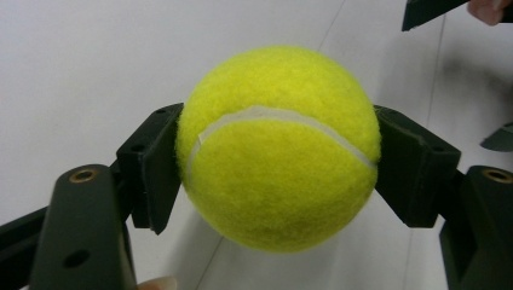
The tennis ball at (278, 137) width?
The tennis ball at (278, 137): about 52 mm.

